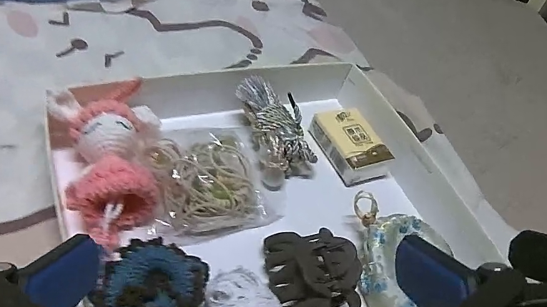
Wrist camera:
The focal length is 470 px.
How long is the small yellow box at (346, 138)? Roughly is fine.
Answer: Roughly 0.08 m
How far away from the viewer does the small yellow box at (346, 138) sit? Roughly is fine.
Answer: Roughly 0.43 m
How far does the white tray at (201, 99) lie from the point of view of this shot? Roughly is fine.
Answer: Roughly 0.42 m
